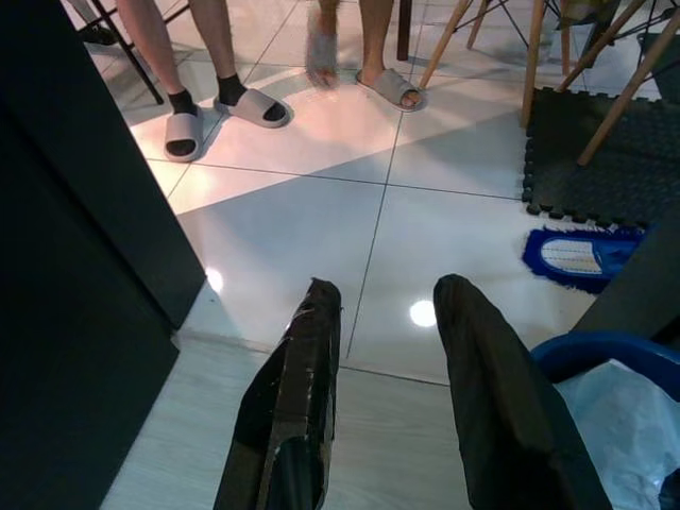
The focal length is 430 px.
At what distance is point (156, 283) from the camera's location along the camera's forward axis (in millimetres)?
759

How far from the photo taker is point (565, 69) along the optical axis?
52.97 inches

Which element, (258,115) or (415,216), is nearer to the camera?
(415,216)

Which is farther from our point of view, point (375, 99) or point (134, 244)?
point (375, 99)

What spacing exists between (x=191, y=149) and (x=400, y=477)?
36.86 inches

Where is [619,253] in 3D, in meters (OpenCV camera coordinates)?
(0.583, -0.008, 0.921)

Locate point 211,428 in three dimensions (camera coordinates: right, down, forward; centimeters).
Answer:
(-23.2, 29.8, 74.8)

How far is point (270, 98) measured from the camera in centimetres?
125.5

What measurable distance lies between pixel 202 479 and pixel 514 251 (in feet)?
2.460

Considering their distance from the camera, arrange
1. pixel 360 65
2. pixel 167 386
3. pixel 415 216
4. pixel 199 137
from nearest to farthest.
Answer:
pixel 167 386, pixel 415 216, pixel 199 137, pixel 360 65

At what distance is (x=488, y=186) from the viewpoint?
3.510 feet

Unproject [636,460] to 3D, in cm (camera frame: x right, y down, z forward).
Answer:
(33.9, 23.7, 50.6)

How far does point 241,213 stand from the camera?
3.425 ft

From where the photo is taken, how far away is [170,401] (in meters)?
0.780

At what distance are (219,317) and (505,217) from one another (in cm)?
67.5

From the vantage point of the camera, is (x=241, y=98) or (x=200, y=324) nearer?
(x=200, y=324)

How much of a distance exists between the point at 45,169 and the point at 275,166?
66.8 cm

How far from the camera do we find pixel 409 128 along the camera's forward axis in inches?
47.98

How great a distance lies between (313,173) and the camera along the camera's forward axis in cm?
112.0

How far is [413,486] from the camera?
26.63 inches

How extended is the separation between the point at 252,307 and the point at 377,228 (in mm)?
333

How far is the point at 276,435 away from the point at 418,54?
157.8 centimetres

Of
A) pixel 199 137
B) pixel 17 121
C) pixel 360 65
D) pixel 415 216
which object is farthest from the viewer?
pixel 360 65
